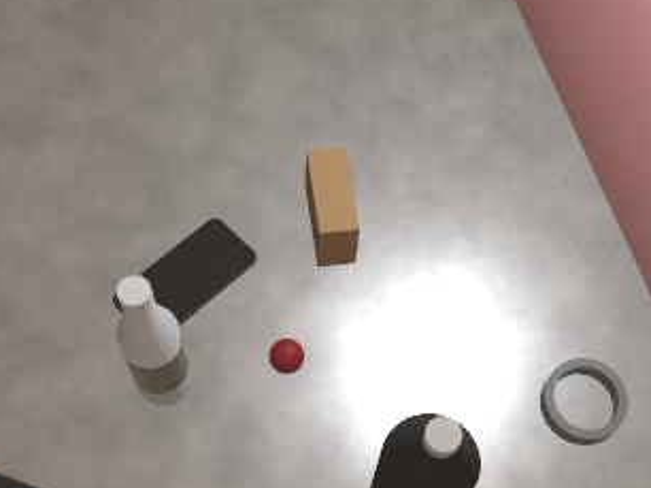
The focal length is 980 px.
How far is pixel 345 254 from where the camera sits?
1.154 metres

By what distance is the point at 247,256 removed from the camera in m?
1.168

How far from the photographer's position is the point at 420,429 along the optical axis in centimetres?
79.5

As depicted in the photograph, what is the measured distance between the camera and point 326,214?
43.80 inches

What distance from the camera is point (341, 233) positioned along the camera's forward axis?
1.107m

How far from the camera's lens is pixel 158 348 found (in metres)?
0.959

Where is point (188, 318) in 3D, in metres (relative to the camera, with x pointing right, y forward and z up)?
(-0.156, 1.134, -0.086)

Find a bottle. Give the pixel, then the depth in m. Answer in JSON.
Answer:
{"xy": [152, 344], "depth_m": 0.951}

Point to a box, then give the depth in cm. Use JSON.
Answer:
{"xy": [332, 207], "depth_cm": 111.7}

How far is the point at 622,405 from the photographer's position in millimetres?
1076

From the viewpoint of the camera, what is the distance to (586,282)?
117.6cm

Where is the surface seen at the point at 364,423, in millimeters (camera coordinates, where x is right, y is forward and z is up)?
(44, 1083, -200)
